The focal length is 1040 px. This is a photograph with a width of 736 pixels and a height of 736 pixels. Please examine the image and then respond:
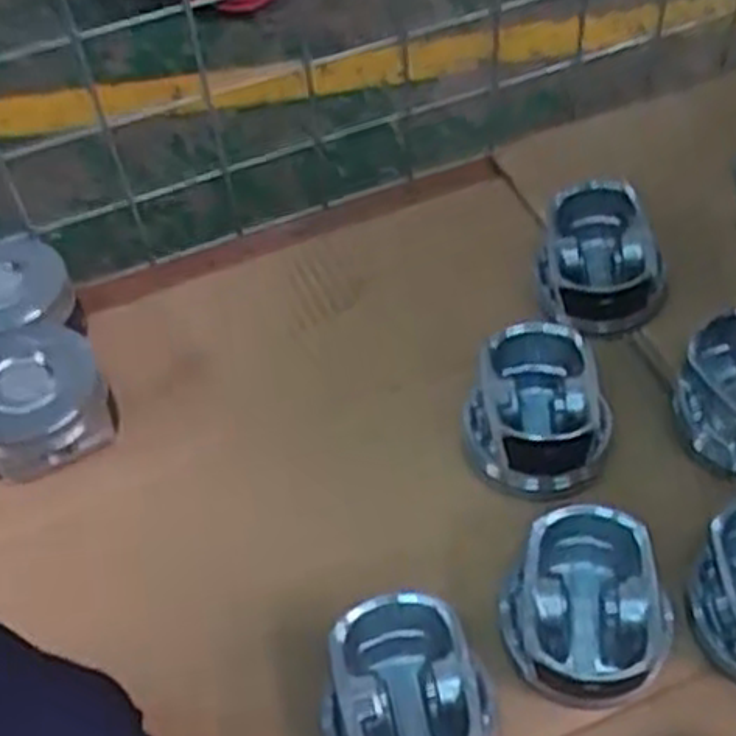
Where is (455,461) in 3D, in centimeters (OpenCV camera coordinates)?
(4.6, 4.9, 54.4)

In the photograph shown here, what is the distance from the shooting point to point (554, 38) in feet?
3.581

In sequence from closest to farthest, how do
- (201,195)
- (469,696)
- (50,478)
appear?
(469,696) < (50,478) < (201,195)

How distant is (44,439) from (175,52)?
30.08 inches

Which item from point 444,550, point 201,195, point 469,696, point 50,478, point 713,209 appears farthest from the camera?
point 201,195

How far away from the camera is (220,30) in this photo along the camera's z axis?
1.141m

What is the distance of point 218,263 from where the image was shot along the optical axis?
65.3 centimetres

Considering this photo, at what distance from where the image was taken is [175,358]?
0.600 m

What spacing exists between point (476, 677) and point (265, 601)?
118 millimetres

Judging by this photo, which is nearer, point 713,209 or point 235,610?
point 235,610

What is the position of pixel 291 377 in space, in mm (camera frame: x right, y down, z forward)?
(-43, 5, 592)

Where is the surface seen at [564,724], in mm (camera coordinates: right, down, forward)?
(86, 156, 458)

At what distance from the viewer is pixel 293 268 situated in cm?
63.6

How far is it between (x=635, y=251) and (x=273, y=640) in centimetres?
27.9

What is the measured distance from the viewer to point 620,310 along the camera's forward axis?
556 mm

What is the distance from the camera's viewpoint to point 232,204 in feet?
3.281

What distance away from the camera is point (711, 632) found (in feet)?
1.503

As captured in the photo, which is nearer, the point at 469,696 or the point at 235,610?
the point at 469,696

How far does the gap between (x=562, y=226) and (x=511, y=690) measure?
262 mm

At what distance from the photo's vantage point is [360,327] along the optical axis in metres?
0.602

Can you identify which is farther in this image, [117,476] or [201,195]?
[201,195]

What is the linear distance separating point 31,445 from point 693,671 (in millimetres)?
331

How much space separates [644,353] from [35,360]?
332 mm
